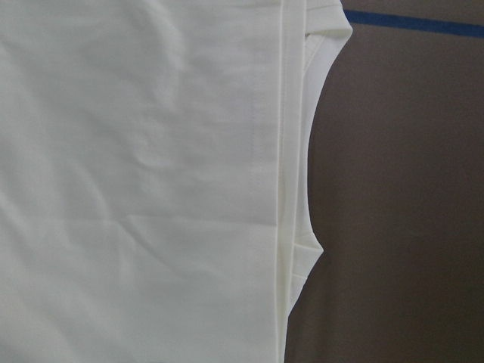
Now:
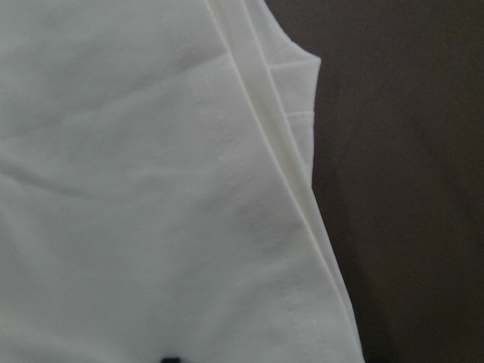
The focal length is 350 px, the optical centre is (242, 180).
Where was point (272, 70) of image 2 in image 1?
[295, 246]
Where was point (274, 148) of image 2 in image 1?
[278, 289]
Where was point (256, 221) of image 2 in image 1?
[250, 323]
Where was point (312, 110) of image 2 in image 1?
[307, 277]
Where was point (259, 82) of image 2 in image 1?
[286, 249]
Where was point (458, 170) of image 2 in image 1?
[368, 345]
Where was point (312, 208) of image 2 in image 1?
[283, 330]
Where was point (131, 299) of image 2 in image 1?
[167, 333]
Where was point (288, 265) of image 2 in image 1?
[256, 354]
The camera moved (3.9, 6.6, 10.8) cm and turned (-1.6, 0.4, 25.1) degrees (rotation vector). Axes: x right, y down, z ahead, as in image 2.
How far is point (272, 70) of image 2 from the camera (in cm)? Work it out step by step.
Same point in image 1: (295, 246)
Lens distortion: small
Corrected for the turn = (295, 246) rotated by (1.6, -0.4, -25.1) degrees = (313, 208)
Shift in y = 208 - 70 = 138 px
Pixels from centre = 208 - 180 = 28 px
Depth = (focal length · move down - pixels from centre · move ahead) / shift = (350 · 6.6 - 28 · 10.8) / 138 = (2310 - 302.4) / 138 = 2007.6 / 138 = 14.5 cm
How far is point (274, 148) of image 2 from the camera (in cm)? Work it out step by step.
Same point in image 1: (278, 289)
Lens distortion: small
Corrected for the turn = (278, 289) rotated by (1.6, -0.4, -25.1) degrees = (316, 254)
Shift in y = 254 - 148 = 106 px
Pixels from centre = 254 - 180 = 74 px
Depth = (focal length · move down - pixels from centre · move ahead) / shift = (350 · 6.6 - 74 · 10.8) / 106 = (2310 - 799.2) / 106 = 1510.8 / 106 = 14.3 cm
